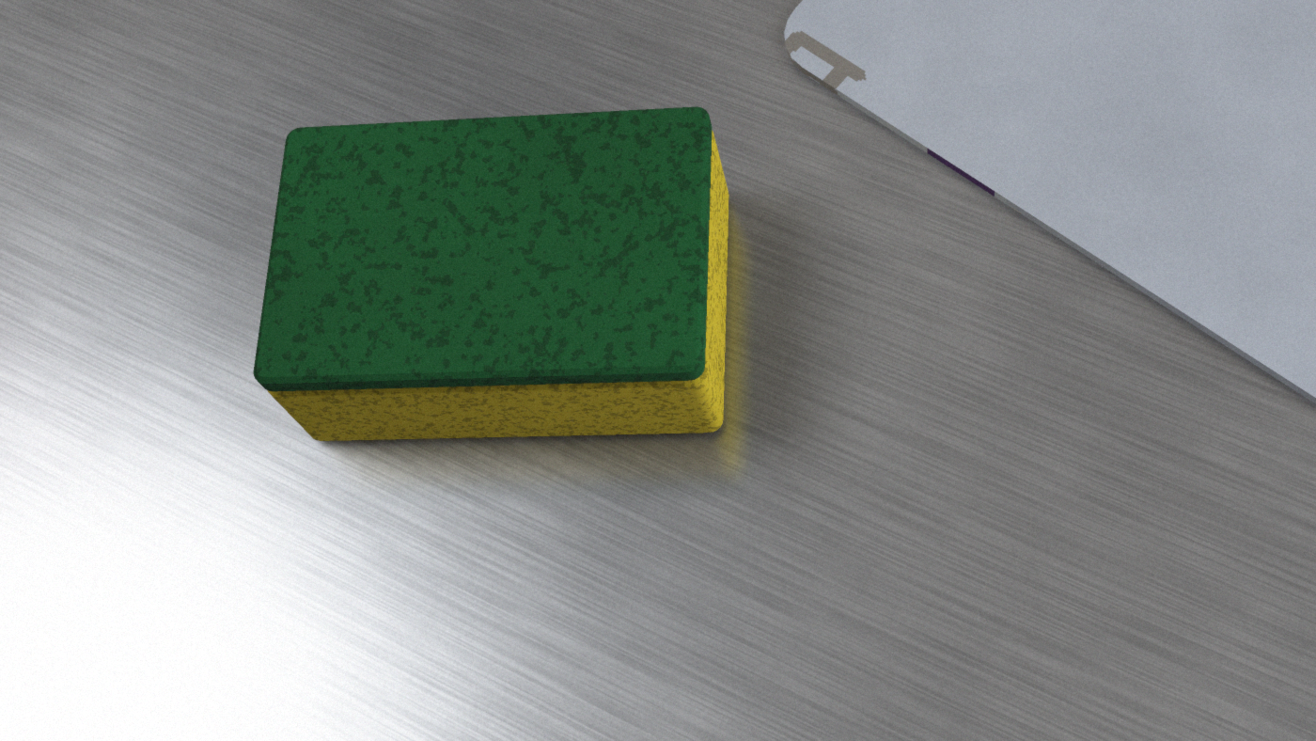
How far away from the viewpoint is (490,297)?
33.6cm

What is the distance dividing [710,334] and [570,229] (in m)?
0.035

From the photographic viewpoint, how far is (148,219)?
0.399 metres

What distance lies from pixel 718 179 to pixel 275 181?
10.9 centimetres

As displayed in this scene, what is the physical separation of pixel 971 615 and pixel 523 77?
16.1 centimetres

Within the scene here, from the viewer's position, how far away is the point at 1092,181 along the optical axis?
0.361 metres

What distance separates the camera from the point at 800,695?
331 millimetres

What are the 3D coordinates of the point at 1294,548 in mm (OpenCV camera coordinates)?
(122, 34, 327)

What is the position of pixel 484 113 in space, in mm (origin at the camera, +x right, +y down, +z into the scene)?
(-40, -59, 395)

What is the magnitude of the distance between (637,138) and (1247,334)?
0.128 metres

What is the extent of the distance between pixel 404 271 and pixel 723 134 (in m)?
0.084

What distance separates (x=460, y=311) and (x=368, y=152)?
43 millimetres

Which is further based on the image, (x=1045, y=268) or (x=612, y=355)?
(x=1045, y=268)

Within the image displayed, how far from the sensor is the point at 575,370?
1.073 feet

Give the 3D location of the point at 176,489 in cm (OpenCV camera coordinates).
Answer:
(-10.4, 2.6, 37.0)

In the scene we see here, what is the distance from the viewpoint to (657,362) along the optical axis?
325 mm

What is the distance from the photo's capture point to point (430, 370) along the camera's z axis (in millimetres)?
332

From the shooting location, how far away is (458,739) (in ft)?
1.111

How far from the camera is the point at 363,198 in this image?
13.76 inches
